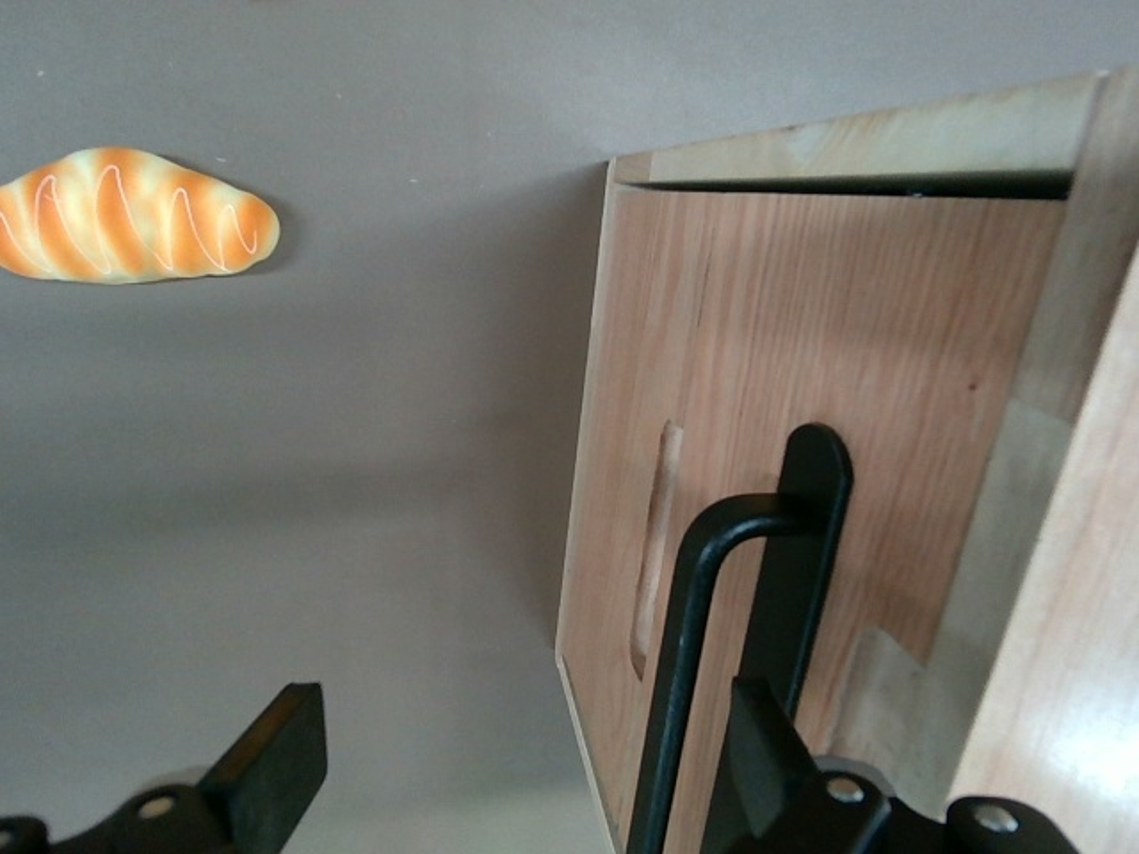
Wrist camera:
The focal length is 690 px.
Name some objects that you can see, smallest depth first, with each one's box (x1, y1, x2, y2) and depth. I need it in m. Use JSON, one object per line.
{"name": "wooden cabinet", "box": [557, 71, 1139, 854], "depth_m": 0.140}
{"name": "bread", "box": [0, 148, 279, 285], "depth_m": 0.320}

